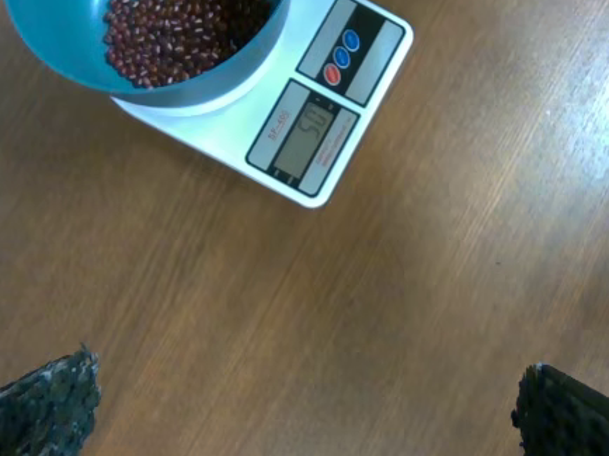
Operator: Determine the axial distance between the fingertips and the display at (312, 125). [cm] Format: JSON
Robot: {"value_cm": 24.4}
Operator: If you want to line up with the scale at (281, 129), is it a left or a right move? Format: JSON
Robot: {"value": "left"}
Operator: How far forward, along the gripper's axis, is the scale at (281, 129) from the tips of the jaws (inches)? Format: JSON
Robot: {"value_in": 9.5}
